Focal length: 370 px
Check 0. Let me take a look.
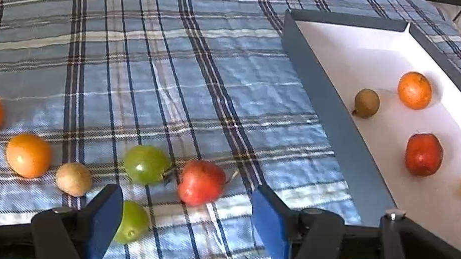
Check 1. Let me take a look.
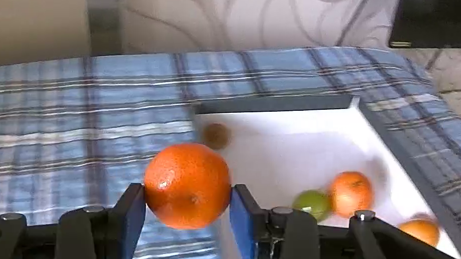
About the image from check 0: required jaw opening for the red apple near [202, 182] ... 30mm
